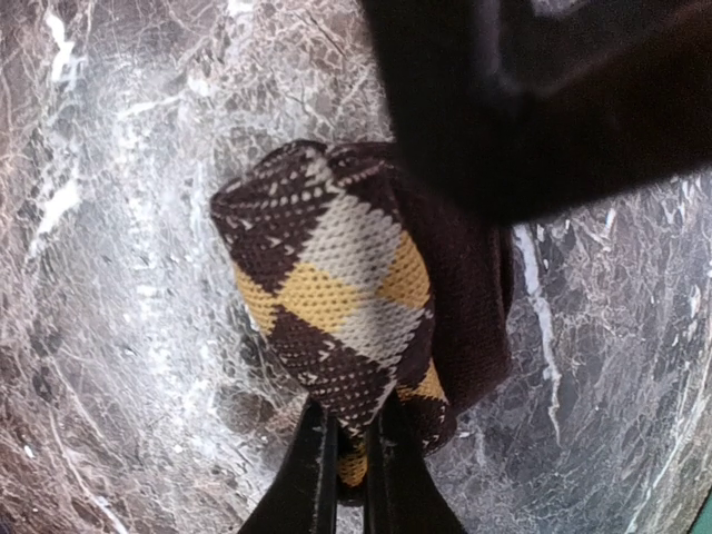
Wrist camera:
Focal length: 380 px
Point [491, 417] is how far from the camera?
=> About 11.6 centimetres
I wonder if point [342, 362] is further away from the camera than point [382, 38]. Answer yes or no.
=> No
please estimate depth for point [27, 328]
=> About 8.8 centimetres
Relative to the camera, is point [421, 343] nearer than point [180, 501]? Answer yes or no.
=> Yes
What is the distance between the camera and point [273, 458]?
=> About 10.7 centimetres
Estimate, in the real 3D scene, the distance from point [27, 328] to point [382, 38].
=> About 13.6 centimetres
